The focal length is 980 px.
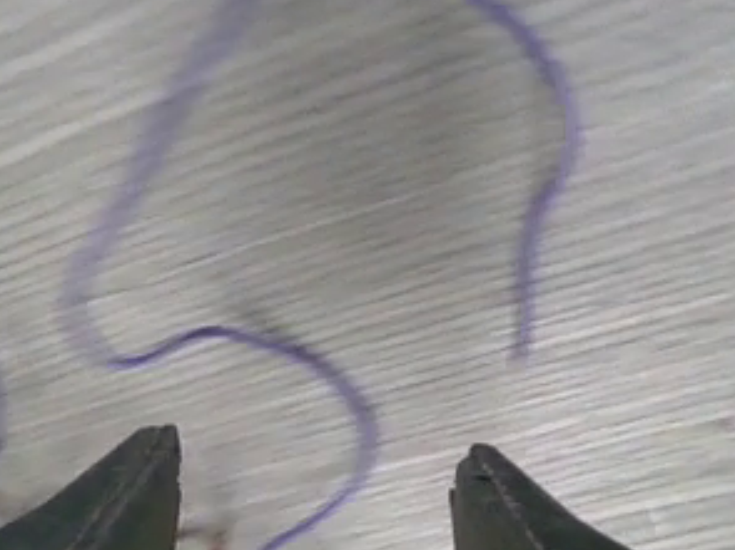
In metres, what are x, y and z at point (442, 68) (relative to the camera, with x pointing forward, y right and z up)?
(0.167, 0.012, 0.034)

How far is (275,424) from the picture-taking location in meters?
0.20

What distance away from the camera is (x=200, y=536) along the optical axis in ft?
0.69

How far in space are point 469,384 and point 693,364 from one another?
0.135 feet

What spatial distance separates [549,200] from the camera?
17.3 cm

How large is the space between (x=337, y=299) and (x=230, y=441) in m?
0.04

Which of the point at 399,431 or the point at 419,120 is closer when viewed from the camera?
the point at 419,120

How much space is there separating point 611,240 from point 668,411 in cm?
3.6

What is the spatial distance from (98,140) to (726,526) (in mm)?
142

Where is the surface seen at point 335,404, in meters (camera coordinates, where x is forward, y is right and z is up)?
(0.194, -0.007, -0.026)

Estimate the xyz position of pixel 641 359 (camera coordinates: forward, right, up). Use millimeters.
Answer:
(181, 50, -16)

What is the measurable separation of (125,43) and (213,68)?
1.6 centimetres

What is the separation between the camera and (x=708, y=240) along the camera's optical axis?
0.17 metres

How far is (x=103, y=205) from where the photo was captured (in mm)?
185

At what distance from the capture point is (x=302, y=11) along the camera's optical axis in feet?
0.55

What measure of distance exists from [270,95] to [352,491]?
0.08 meters

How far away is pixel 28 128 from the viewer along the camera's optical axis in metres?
0.18

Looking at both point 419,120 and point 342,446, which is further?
point 342,446

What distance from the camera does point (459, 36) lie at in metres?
0.17

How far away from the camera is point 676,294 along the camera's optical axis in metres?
0.17

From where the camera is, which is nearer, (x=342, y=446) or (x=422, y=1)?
(x=422, y=1)
